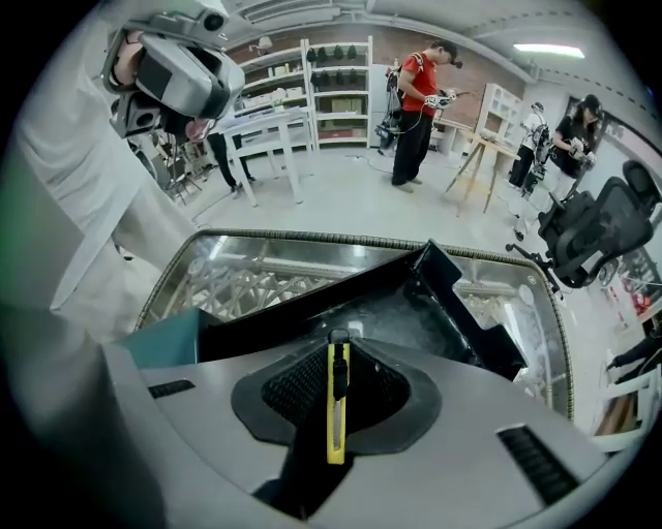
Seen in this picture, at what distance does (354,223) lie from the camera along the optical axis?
47.43 inches

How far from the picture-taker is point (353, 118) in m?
2.17

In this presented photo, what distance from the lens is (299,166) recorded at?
1.99 metres

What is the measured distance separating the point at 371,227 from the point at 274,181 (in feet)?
4.69

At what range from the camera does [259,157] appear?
254.8 cm

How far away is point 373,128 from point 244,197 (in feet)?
8.09

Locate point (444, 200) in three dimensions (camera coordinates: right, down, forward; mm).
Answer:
(1125, -652, 1380)

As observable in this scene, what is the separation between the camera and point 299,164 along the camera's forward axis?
6.695ft

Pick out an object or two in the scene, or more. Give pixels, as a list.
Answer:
- yellow utility knife (336, 406)
- open black box (441, 293)
- teal panel (167, 336)
- glass-topped lattice table (240, 282)

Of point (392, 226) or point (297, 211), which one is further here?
point (297, 211)

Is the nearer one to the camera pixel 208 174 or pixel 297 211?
pixel 297 211

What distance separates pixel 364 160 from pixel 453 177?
131.9cm

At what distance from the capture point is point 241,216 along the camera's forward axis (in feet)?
4.52

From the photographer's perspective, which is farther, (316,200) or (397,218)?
(316,200)

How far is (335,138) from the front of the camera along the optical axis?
8.037 feet

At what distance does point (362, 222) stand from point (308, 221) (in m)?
0.44

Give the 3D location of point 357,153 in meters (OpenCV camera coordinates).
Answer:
(0.343, -1.811, 2.251)

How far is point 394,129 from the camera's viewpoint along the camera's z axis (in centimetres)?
115.3
